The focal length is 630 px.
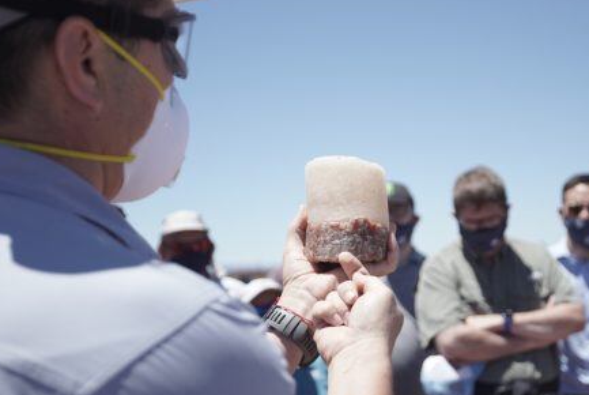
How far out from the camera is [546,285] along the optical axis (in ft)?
14.7

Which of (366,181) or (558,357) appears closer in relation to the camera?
(366,181)

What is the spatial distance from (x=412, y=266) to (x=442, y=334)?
1278 mm

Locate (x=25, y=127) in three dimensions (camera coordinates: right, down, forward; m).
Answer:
(-0.50, -0.13, 1.24)

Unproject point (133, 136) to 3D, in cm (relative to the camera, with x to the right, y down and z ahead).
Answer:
(-35, -13, 142)

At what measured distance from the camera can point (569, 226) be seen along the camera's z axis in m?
5.07

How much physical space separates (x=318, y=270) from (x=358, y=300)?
1.49 ft

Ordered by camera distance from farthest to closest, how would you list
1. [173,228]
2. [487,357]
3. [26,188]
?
[173,228], [487,357], [26,188]

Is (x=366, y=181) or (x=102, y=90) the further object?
(x=366, y=181)

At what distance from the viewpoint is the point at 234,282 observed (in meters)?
6.61

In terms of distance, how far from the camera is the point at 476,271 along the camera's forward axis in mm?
4572

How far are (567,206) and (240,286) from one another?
3.24 meters

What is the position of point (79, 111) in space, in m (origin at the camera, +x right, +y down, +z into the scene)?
(-0.42, -0.17, 1.29)

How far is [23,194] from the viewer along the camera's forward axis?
1.13 m

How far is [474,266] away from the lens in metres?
4.60

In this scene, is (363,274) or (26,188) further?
(363,274)

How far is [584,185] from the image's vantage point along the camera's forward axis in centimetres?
514

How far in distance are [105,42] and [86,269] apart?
21.0 inches

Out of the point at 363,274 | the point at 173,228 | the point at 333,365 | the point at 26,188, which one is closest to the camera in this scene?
the point at 26,188

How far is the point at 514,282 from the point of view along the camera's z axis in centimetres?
448

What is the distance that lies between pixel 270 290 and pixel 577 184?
2.83 metres

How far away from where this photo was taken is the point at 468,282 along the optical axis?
453 cm

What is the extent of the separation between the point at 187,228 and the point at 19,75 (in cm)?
518
